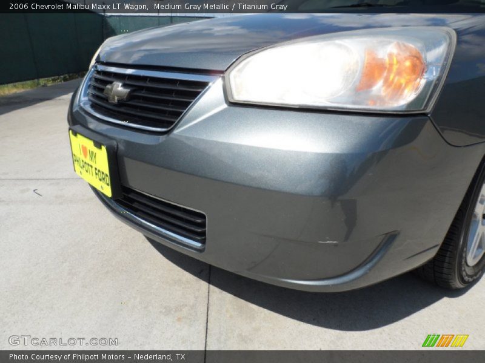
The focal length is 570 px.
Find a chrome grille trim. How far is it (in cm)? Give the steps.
Pixel: (147, 74)
Edge pixels: (79, 99), (217, 77)
Size in pixels = sqrt((217 - 79)^2 + (99 - 77)^2) = 140 px
Actual size: about 35.0 cm
Depth = focal length * actual size / size in pixels = 570 * 35.0 / 140 = 142.5 cm
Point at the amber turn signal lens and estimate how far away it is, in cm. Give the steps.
Pixel: (393, 71)
Edge pixels: (357, 86), (424, 62)
Size in pixels = sqrt((424 - 357)^2 + (86 - 62)^2) = 71 px
Actual size: about 14.5 cm
Depth = focal length * actual size / size in pixels = 570 * 14.5 / 71 = 116.4 cm
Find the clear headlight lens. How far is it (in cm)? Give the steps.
Pixel: (347, 71)
Edge pixels: (225, 81), (449, 62)
Size in pixels = sqrt((449 - 225)^2 + (81 - 62)^2) = 225 px
Actual size: about 46.6 cm
Depth = focal length * actual size / size in pixels = 570 * 46.6 / 225 = 118.1 cm
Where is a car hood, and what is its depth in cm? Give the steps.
Pixel: (248, 35)
Edge pixels: (99, 56), (472, 17)
Size in pixels = sqrt((472 - 99)^2 + (56 - 17)^2) = 375 px
Actual size: about 91.1 cm
Depth = focal length * actual size / size in pixels = 570 * 91.1 / 375 = 138.5 cm
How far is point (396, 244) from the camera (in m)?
1.214
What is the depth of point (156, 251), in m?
1.712
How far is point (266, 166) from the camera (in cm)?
115.5
